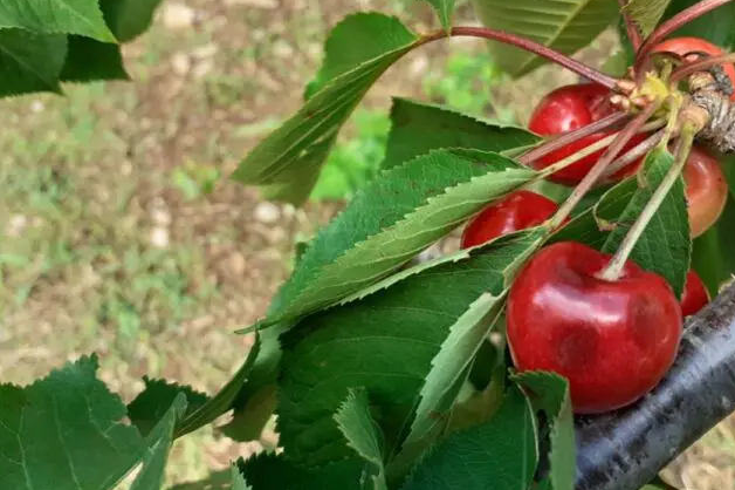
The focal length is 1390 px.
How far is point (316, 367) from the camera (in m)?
0.213
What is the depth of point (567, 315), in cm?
19.6
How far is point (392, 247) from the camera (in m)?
0.203
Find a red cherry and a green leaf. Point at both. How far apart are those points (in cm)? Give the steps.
Red cherry: pixel (592, 326), depth ≈ 19.6 cm
Green leaf: pixel (395, 224), depth ≈ 20.5 cm
Difference across the image ≈ 3.1 cm
Depth difference = 20.5 - 19.6 = 0.9 cm
Total distance = sqrt(difference across the image^2 + depth difference^2) = sqrt(3.1^2 + 0.9^2) = 3.2 cm
